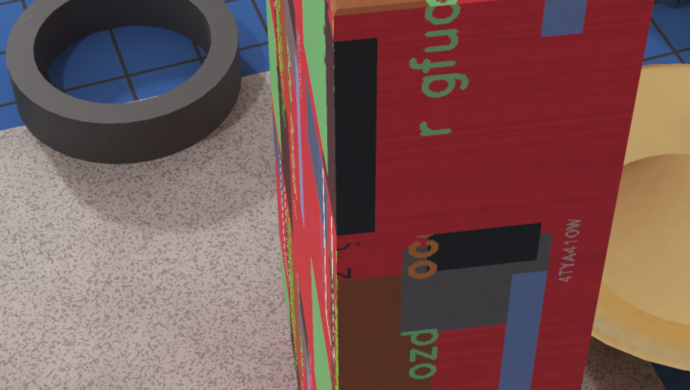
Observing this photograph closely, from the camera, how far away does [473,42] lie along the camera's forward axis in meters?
0.280

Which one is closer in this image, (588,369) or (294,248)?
(294,248)

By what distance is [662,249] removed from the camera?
599mm

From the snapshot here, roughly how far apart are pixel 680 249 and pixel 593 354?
62 mm

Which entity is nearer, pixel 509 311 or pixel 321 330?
pixel 509 311

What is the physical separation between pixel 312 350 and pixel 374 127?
0.540ft

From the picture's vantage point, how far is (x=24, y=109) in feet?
2.101

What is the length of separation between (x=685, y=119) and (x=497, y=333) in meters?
0.316

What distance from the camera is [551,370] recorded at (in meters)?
0.362

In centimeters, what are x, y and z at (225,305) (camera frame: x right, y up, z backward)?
(-4.6, -4.2, -58.6)

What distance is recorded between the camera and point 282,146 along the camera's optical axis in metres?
0.488

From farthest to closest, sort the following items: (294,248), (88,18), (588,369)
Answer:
(88,18)
(588,369)
(294,248)

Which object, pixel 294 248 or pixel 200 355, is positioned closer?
pixel 294 248

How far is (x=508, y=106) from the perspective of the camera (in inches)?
11.56

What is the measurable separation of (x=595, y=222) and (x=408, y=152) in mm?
49

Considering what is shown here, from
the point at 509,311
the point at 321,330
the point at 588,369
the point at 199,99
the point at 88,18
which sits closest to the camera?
the point at 509,311

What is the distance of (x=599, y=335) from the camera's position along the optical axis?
548 millimetres

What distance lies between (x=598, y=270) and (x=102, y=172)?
1.109 ft

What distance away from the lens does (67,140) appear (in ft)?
2.074

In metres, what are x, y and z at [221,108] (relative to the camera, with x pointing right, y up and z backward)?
(-0.052, 0.037, -0.648)

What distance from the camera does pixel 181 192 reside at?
24.66 inches

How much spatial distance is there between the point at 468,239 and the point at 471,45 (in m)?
0.055

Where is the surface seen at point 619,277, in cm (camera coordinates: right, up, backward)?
(10.6, -3.2, -58.9)
